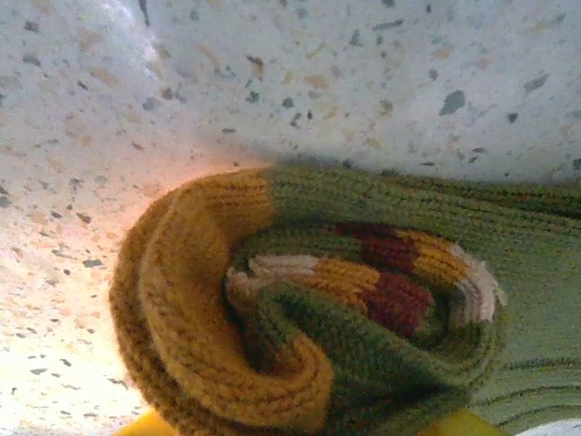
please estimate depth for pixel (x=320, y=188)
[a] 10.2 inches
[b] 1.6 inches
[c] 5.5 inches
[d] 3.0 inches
d
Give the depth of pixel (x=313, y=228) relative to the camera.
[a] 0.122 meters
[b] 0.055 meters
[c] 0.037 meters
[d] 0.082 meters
d
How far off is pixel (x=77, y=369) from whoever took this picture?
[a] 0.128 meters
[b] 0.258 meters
a
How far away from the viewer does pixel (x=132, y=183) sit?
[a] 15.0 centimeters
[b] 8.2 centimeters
b
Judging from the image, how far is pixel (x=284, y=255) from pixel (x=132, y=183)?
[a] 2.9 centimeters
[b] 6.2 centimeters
a
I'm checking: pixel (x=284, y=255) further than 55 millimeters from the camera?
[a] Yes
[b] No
a
